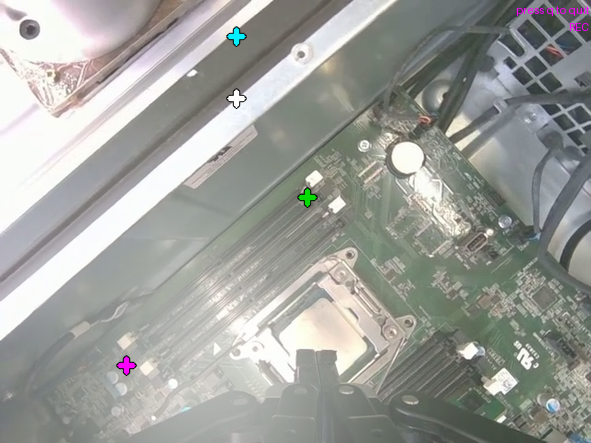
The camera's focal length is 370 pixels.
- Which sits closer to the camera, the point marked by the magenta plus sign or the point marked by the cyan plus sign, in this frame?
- Going with the point marked by the cyan plus sign.
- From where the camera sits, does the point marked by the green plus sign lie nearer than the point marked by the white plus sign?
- No
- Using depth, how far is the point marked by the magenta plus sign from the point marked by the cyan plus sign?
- Looks like 219 millimeters.
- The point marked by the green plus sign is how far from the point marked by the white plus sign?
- Around 148 millimeters.
